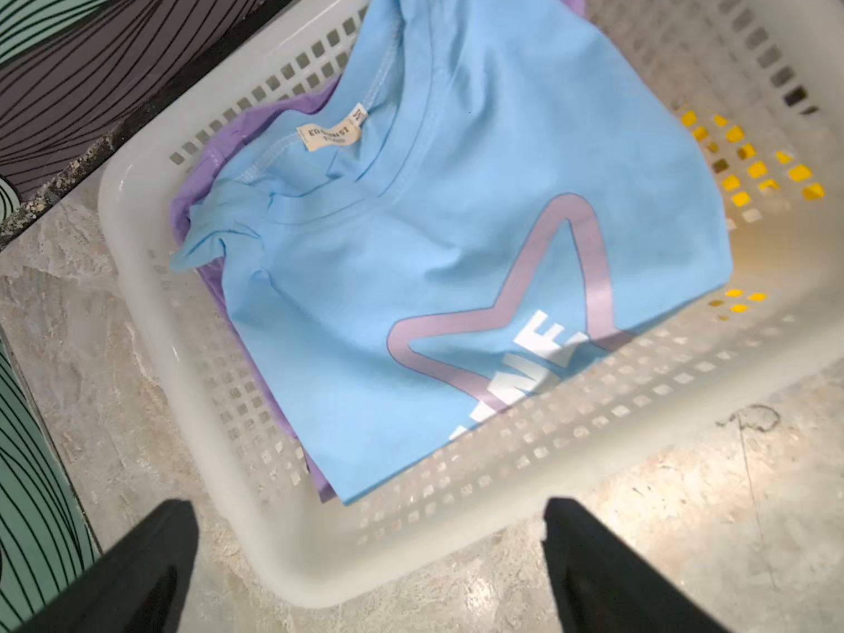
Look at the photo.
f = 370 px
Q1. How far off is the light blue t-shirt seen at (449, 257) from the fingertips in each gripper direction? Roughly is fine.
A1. Move 5cm to the right, 1cm up and 15cm forward.

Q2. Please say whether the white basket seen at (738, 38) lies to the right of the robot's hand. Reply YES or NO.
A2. YES

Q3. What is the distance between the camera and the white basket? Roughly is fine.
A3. I'd estimate 19cm.

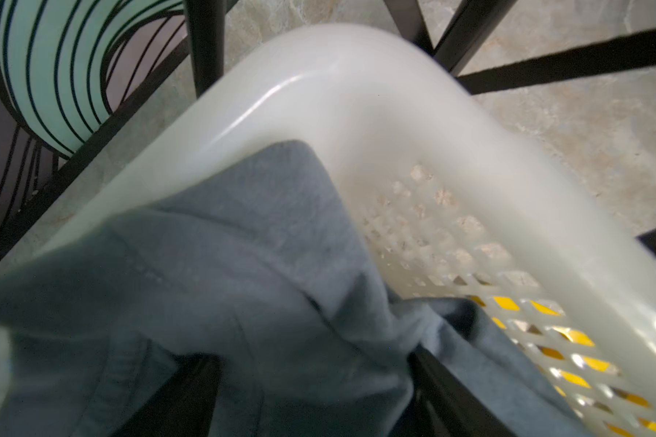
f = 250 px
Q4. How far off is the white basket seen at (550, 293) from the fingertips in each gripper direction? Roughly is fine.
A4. Move 7cm to the right, 4cm up and 1cm back.

